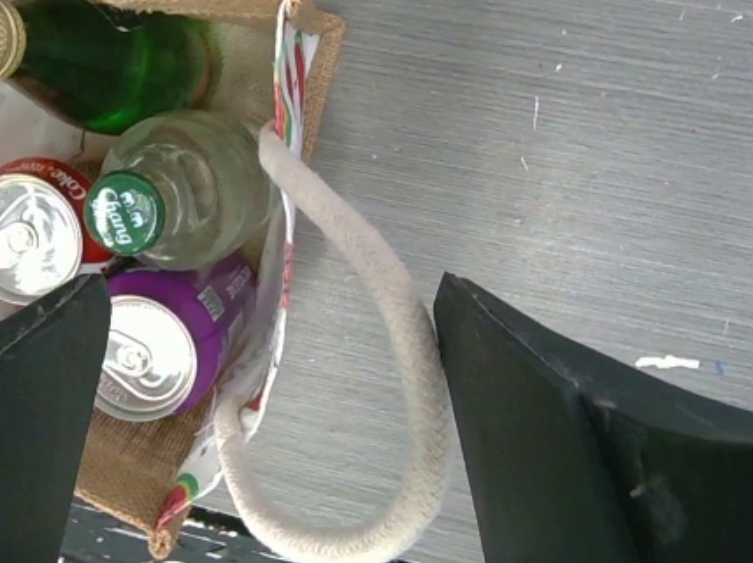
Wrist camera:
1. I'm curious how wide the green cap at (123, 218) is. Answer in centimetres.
Approximately 2.5 cm.
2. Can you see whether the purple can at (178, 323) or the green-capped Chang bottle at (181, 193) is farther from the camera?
The purple can is more distant.
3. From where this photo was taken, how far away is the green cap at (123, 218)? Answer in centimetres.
Estimated at 21.5 cm.
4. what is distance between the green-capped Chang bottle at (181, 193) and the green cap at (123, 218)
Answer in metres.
They're about 0.027 m apart.
